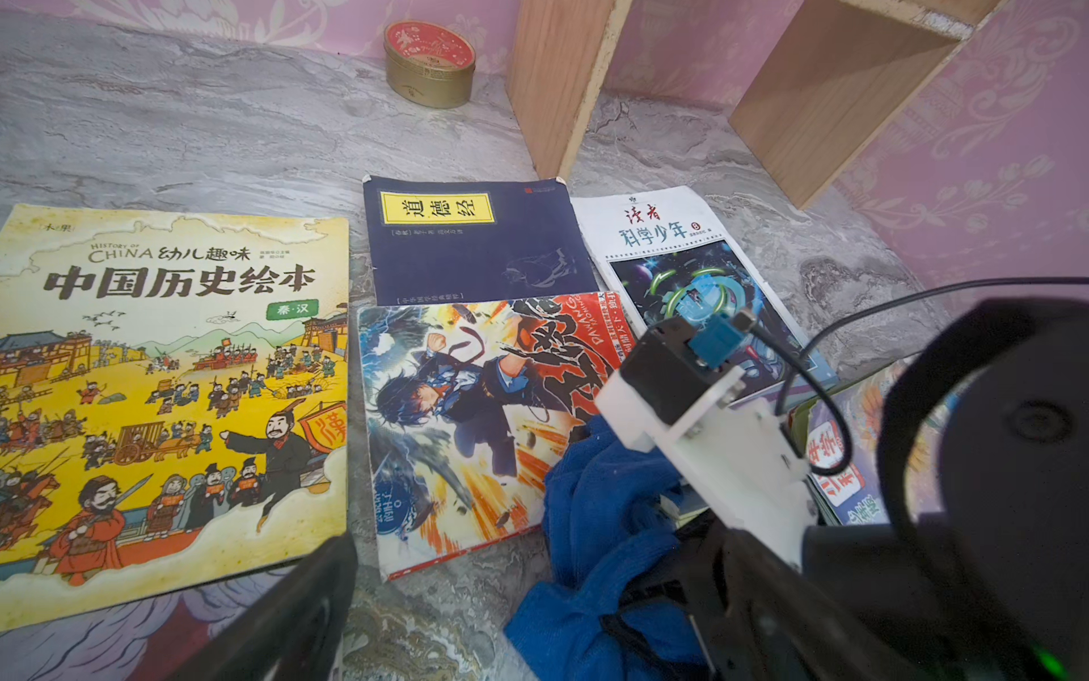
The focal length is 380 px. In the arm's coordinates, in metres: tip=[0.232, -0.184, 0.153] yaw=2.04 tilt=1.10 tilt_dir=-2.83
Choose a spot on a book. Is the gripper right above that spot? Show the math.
Book: at (485, 379)
Going straight down, the gripper lands at: (463, 586)
Gap right in the image ≈ -0.001 m
Gap up in the image ≈ 0.110 m
Image right, in the arm's axes = (cos(yaw), sin(yaw)) = (cos(2.04), sin(2.04)) = (-0.452, 0.892)
Image up, in the arm's axes = (-sin(yaw), cos(yaw)) = (-0.892, -0.452)
Move = gap right × image right + gap up × image up = -0.001 × (-0.452, 0.892) + 0.110 × (-0.892, -0.452) = (-0.098, -0.051) m
New position = tip + move = (0.232, -0.184) + (-0.098, -0.051) = (0.134, -0.235) m
Length of the move = √((-0.098)² + (-0.051)²) = 0.110 m
Lined up (within 0.02 m)? 0.110 ≥ 0.02, so no
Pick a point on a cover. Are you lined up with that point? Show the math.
Cover: at (176, 322)
Going straight down, the gripper lands at: (463, 586)
Gap right in the image ≈ -0.191 m
Gap up in the image ≈ 0.126 m
Image right, in the arm's axes = (cos(yaw), sin(yaw)) = (cos(2.04), sin(2.04)) = (-0.452, 0.892)
Image up, in the arm's axes = (-sin(yaw), cos(yaw)) = (-0.892, -0.452)
Move = gap right × image right + gap up × image up = -0.191 × (-0.452, 0.892) + 0.126 × (-0.892, -0.452) = (-0.026, -0.227) m
New position = tip + move = (0.232, -0.184) + (-0.026, -0.227) = (0.206, -0.411) m
Length of the move = √((-0.026)² + (-0.227)²) = 0.228 m
Lined up (within 0.02 m)? 0.228 ≥ 0.02, so no
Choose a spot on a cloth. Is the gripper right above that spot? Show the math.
Cloth: at (607, 530)
Going straight down, the gripper lands at: (463, 586)
Gap right in the image ≈ 0.062 m
Gap up in the image ≈ 0.020 m
Image right, in the arm's axes = (cos(yaw), sin(yaw)) = (cos(2.04), sin(2.04)) = (-0.452, 0.892)
Image up, in the arm's axes = (-sin(yaw), cos(yaw)) = (-0.892, -0.452)
Move = gap right × image right + gap up × image up = 0.062 × (-0.452, 0.892) + 0.020 × (-0.892, -0.452) = (-0.046, 0.046) m
New position = tip + move = (0.232, -0.184) + (-0.046, 0.046) = (0.186, -0.138) m
Length of the move = √((-0.046)² + 0.046²) = 0.065 m
Lined up (within 0.02 m)? 0.065 ≥ 0.02, so no
